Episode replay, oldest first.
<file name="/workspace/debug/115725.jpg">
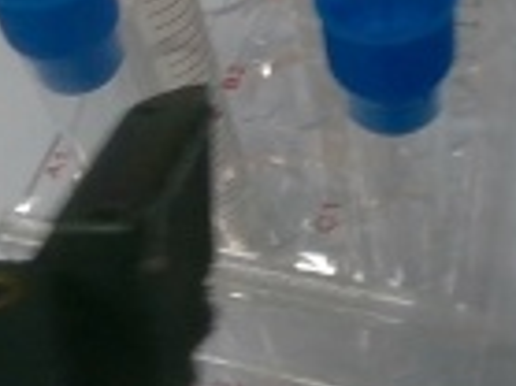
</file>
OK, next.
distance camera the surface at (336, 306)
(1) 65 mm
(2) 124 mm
2
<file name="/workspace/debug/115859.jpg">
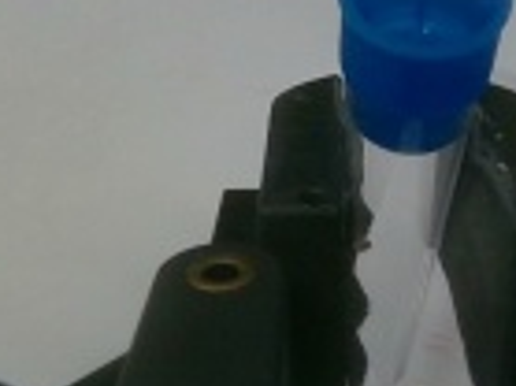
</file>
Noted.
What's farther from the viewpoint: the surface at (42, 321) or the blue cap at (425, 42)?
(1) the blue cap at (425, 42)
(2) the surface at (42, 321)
2
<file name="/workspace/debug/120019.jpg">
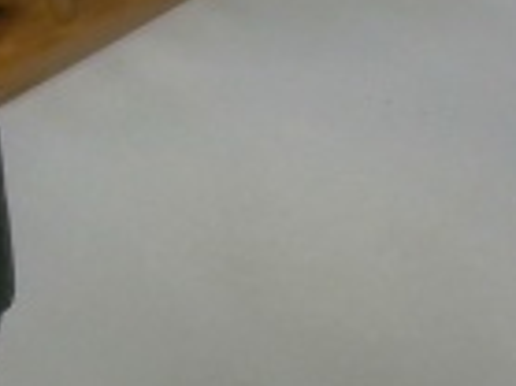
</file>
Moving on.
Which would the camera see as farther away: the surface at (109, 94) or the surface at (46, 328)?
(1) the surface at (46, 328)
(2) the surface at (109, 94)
2
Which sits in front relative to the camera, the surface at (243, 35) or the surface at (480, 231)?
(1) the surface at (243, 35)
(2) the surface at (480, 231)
2
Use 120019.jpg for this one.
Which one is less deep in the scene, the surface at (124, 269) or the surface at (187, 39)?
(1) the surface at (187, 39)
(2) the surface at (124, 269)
2
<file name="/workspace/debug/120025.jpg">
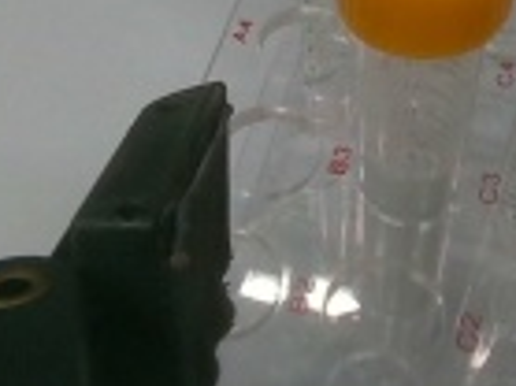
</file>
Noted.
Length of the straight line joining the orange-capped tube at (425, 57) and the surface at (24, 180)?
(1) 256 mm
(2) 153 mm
2
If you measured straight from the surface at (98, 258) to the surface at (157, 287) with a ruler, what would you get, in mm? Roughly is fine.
6 mm
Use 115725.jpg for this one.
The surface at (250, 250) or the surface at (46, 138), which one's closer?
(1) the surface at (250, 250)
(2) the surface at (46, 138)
1
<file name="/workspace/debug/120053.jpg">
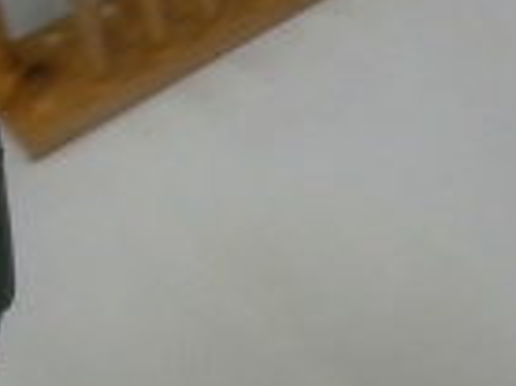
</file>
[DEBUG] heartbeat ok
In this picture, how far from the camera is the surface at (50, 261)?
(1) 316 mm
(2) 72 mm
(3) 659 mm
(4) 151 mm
1
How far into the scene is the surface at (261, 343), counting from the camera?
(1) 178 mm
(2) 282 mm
2
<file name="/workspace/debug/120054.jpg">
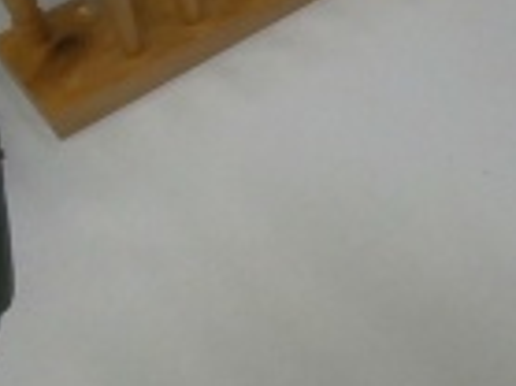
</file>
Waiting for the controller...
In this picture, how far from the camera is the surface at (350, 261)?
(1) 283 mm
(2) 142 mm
1
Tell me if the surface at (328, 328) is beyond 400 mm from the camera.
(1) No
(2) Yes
1
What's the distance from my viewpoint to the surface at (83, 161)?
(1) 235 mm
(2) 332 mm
2
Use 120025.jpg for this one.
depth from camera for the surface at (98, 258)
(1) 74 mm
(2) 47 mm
1
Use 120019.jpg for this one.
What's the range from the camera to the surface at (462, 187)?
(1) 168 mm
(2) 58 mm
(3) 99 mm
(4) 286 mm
4
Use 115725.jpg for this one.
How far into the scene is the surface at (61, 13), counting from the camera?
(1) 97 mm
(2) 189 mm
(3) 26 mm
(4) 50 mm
1
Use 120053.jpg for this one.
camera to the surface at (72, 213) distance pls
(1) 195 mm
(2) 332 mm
2
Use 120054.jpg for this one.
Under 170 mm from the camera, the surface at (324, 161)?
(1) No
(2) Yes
1
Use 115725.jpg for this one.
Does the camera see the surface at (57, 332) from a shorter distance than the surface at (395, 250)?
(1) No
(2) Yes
2
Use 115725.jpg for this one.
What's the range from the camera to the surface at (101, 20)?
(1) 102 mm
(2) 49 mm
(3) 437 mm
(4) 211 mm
1
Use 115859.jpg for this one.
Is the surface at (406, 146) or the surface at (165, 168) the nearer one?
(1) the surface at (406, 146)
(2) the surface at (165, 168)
1
